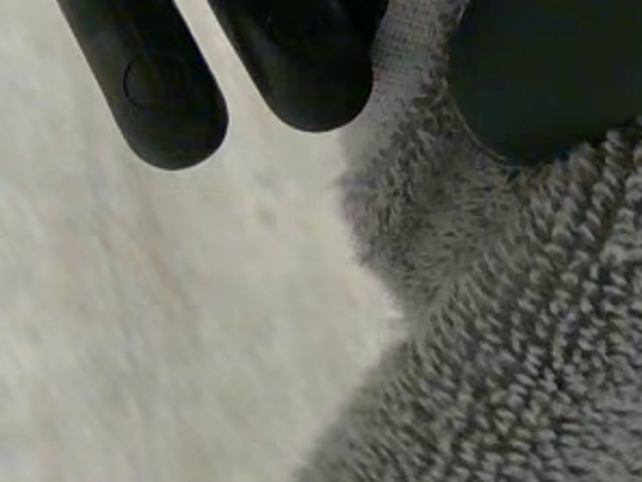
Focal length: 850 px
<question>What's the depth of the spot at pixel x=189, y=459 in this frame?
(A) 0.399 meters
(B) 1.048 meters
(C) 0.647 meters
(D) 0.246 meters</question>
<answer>C</answer>
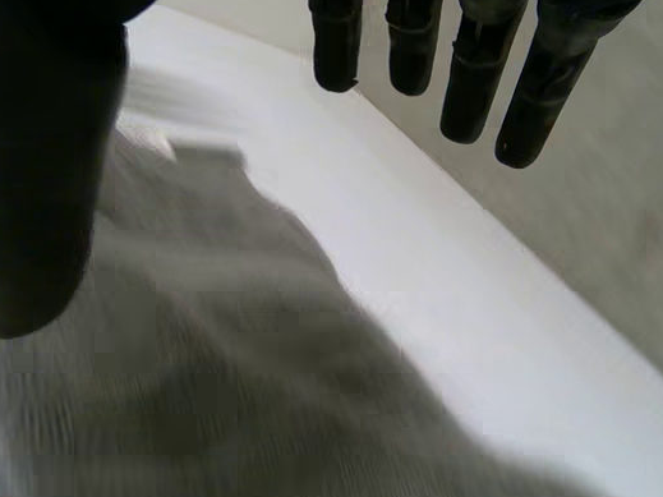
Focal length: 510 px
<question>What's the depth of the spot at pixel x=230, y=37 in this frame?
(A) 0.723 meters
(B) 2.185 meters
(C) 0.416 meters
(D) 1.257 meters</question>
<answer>A</answer>
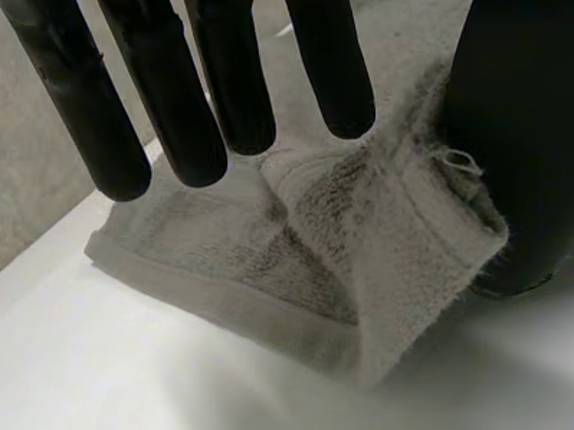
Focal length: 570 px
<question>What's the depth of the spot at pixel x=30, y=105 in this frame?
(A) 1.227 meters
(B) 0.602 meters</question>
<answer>B</answer>
